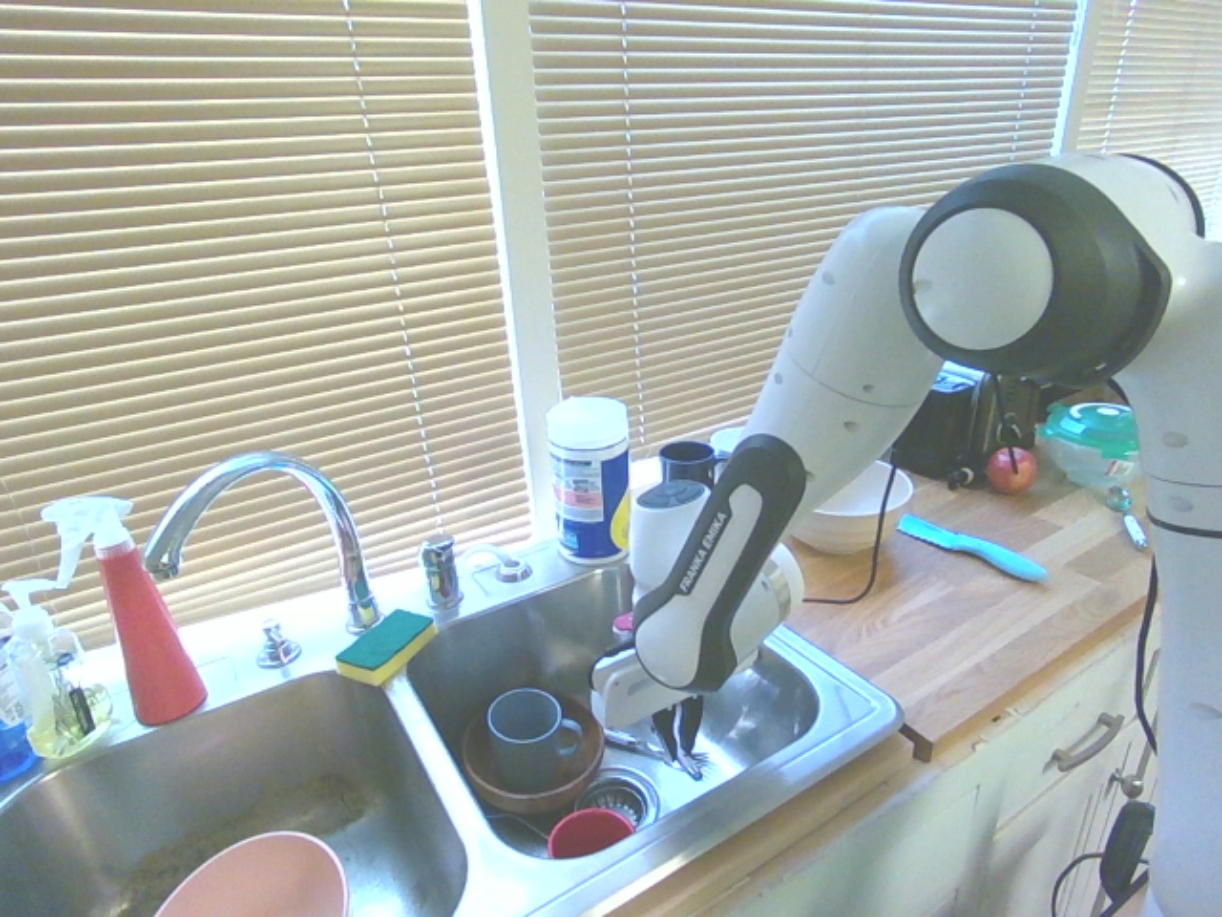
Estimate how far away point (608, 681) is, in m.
0.769
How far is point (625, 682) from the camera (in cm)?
77.6
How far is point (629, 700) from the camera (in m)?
0.787
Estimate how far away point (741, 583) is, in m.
0.577
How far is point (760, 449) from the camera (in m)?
0.544
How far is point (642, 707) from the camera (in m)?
0.800
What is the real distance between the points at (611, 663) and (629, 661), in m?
0.019
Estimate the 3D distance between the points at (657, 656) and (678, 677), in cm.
2.4
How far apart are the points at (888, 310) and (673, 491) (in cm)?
30.9
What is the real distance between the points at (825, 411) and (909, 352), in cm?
6.8
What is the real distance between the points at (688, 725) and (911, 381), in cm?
50.9
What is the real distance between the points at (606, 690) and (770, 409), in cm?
36.7
